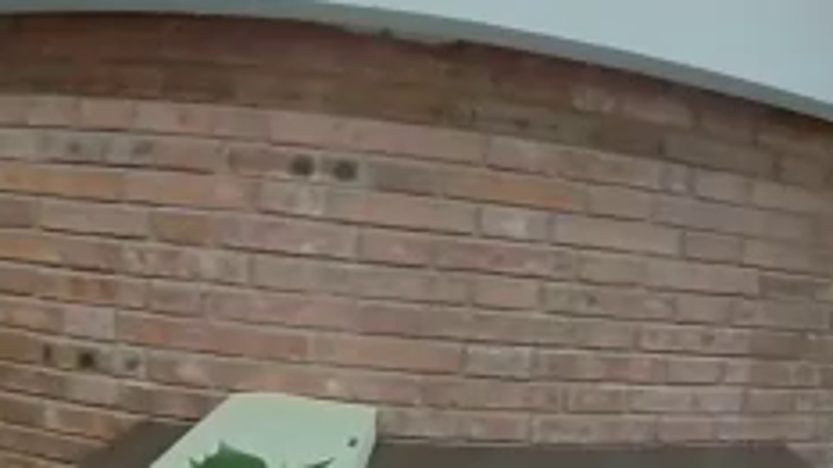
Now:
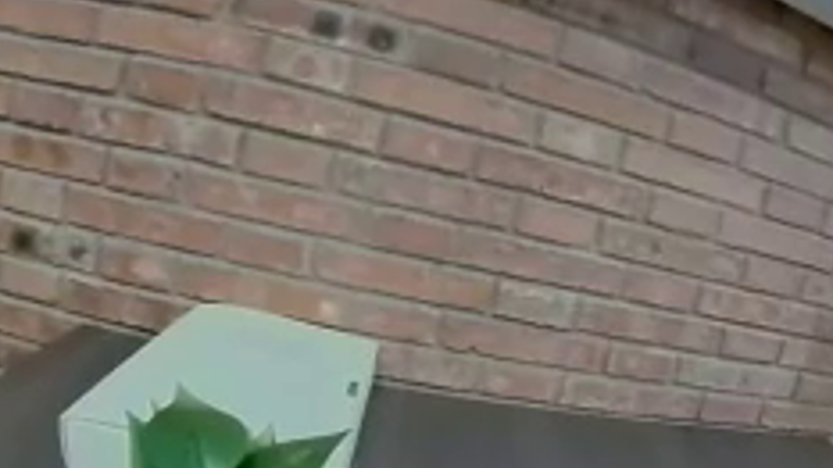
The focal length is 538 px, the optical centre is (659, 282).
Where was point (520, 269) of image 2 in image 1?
[481, 334]
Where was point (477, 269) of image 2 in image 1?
[447, 339]
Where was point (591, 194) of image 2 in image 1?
[530, 265]
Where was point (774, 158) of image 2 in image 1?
[684, 209]
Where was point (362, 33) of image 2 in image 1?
[330, 168]
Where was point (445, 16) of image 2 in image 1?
[392, 144]
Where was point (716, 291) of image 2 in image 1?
[653, 328]
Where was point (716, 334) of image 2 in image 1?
[659, 365]
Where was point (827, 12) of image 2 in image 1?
[700, 80]
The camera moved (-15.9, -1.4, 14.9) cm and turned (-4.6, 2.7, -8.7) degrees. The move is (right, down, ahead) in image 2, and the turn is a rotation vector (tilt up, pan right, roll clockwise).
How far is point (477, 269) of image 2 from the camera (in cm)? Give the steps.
Same point in image 1: (447, 339)
Lens distortion: too large to triangulate
Estimated depth ≈ 71.9 cm
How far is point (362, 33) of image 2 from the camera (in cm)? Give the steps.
Same point in image 1: (330, 168)
Lens distortion: too large to triangulate
Estimated depth ≈ 59.8 cm
